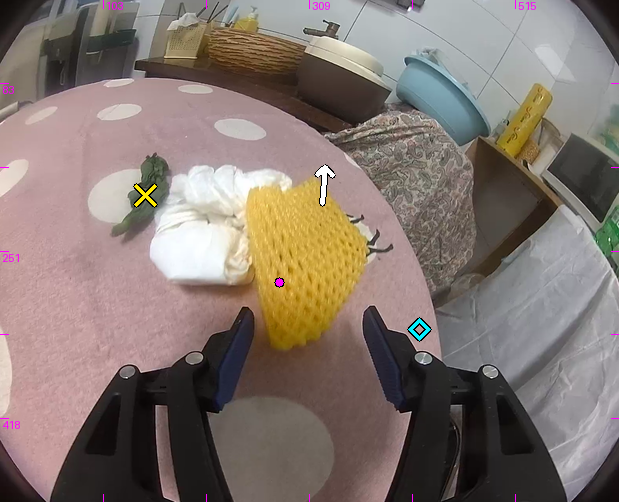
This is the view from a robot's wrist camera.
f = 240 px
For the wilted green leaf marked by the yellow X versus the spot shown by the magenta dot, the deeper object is the wilted green leaf marked by the yellow X.
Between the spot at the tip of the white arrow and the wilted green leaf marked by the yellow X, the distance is 0.215m.
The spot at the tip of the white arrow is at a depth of 0.293m.
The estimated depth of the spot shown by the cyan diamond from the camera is 0.180m.
